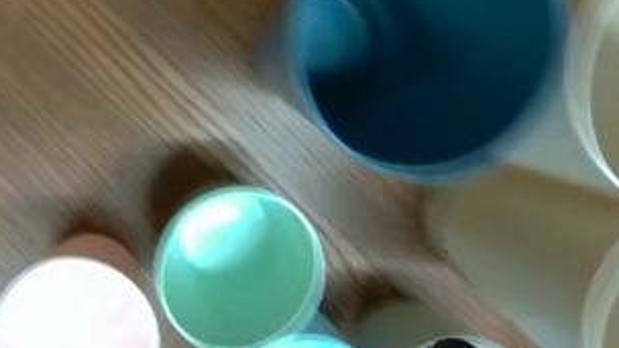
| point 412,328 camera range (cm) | 38 |
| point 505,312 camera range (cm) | 33 |
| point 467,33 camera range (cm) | 28 |
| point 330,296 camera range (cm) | 41 |
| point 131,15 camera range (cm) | 35 |
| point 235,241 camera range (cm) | 38 |
